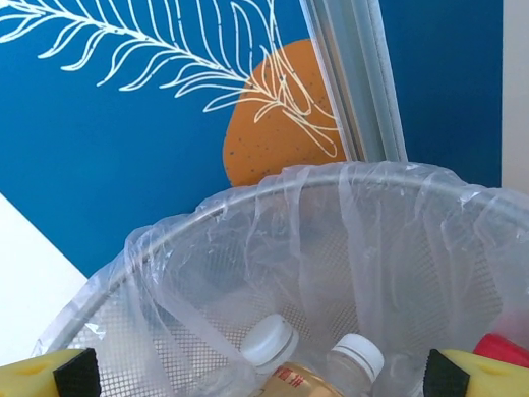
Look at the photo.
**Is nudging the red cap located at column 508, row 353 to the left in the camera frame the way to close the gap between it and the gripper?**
yes

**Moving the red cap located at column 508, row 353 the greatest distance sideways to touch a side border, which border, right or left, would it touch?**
left

